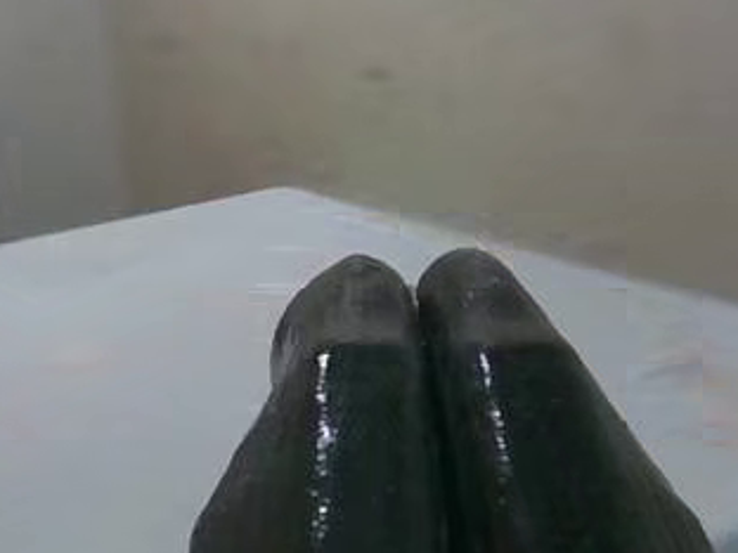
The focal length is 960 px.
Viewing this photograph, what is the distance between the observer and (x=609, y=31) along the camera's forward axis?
2.977 feet

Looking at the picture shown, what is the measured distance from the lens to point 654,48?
0.875m

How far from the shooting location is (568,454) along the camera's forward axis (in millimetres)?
67

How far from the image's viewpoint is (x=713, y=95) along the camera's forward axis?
33.34 inches

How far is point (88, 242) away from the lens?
0.947m

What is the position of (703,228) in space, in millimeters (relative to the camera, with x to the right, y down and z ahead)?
(302, -44, 882)

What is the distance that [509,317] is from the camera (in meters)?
0.082

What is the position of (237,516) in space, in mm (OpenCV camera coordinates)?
(-9, 16, 64)

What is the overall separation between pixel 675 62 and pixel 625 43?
0.055 m

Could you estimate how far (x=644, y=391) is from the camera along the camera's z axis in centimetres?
53.9

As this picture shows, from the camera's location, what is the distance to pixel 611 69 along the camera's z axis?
915 mm

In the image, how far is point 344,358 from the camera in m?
0.073

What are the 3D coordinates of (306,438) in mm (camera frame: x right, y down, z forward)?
(-4, 11, 66)
